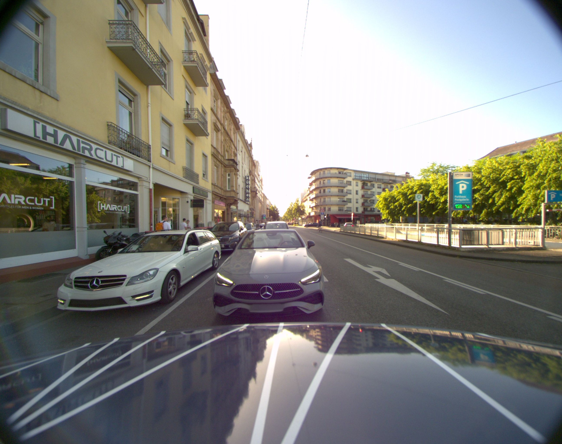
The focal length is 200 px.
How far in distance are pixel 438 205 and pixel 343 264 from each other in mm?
25361

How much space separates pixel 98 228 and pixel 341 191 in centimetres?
6004

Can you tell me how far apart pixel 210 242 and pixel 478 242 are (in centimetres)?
1229

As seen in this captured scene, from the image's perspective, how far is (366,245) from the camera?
13709mm

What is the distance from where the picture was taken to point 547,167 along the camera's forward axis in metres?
13.5

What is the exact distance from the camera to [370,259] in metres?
8.55

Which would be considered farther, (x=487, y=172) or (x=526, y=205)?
(x=487, y=172)

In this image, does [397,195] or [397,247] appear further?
[397,195]

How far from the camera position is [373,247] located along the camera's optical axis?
491 inches

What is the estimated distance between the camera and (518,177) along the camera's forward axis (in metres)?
16.4

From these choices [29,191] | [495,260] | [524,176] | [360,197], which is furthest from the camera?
[360,197]

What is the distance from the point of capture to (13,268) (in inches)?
202

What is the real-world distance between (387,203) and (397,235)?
20445 mm

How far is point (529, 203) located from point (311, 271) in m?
21.8

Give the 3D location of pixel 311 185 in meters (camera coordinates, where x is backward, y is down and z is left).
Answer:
(-75.07, -14.72, -11.16)

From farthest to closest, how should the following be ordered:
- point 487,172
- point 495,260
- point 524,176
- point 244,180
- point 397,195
point 244,180 → point 397,195 → point 487,172 → point 524,176 → point 495,260

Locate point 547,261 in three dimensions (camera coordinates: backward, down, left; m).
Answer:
(-7.52, 1.40, -10.11)

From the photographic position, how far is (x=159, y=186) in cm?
1112

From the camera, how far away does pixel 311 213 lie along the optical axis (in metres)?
68.9

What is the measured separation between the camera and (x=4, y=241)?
4.93 metres

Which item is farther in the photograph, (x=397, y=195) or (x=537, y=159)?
(x=397, y=195)

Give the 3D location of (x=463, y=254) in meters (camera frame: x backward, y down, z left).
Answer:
(-9.31, 1.43, -8.54)

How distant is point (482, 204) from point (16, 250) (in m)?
30.5
